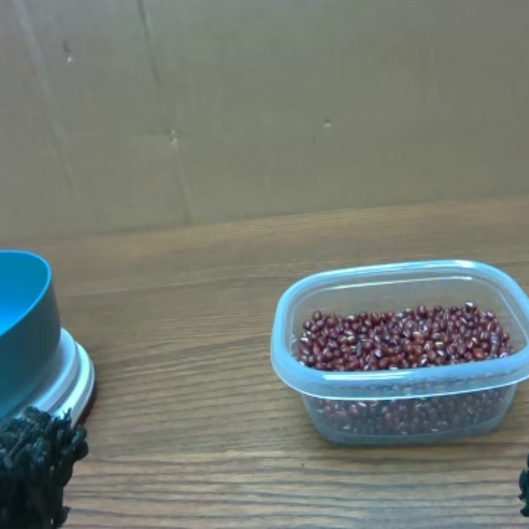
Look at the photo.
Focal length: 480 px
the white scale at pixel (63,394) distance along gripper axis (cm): 18.9
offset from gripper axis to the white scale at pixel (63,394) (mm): 170 left, then 150 down
